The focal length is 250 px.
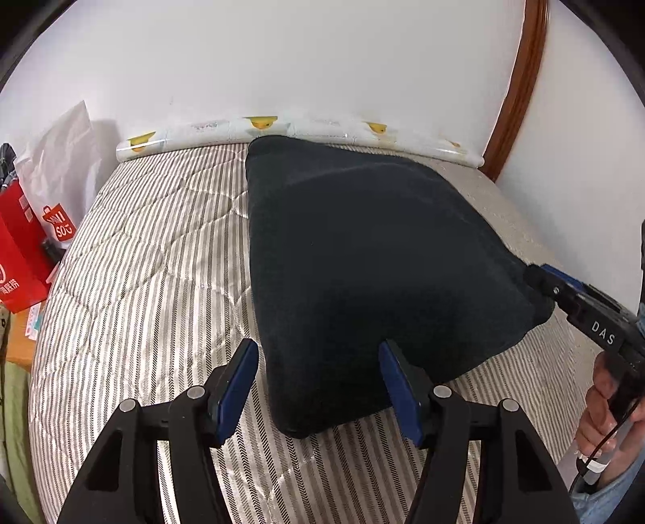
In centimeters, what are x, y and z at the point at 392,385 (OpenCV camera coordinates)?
(2.9, 4.1, 8.8)

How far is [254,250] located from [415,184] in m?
0.175

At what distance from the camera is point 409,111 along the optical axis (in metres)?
0.463

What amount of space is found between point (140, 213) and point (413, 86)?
59.7 cm

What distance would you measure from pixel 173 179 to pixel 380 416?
0.395m

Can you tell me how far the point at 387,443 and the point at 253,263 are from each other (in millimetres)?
157

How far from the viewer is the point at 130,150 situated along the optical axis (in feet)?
1.061

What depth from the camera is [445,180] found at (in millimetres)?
270

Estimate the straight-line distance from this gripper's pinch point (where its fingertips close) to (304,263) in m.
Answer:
0.050

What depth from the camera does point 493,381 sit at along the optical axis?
7.02 inches

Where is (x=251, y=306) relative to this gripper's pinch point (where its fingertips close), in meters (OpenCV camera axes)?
(-0.056, -0.013, 0.070)

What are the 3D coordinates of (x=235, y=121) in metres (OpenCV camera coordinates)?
(-0.158, -0.299, 0.380)

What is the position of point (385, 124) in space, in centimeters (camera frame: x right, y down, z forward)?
(15.5, -36.2, 48.2)

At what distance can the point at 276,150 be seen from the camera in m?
0.281

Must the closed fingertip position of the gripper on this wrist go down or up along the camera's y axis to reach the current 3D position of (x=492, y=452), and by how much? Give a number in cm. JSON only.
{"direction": "down", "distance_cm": 1.8}

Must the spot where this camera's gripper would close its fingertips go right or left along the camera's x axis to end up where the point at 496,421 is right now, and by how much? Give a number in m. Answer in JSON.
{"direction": "right", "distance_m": 0.058}

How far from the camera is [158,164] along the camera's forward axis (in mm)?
333

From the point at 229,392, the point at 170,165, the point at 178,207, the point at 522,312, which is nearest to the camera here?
the point at 229,392

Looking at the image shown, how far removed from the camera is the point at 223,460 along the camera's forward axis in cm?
12.1

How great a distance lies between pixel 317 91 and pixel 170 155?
12.33 inches

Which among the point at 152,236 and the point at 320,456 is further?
the point at 152,236

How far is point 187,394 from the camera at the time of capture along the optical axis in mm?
70

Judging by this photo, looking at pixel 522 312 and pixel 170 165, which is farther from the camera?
pixel 170 165

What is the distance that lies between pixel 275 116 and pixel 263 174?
280 millimetres

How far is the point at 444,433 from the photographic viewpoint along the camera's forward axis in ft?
0.175

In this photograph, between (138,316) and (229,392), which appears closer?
(229,392)

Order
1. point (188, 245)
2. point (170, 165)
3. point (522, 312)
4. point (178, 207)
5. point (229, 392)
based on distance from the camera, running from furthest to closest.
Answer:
1. point (170, 165)
2. point (178, 207)
3. point (188, 245)
4. point (522, 312)
5. point (229, 392)
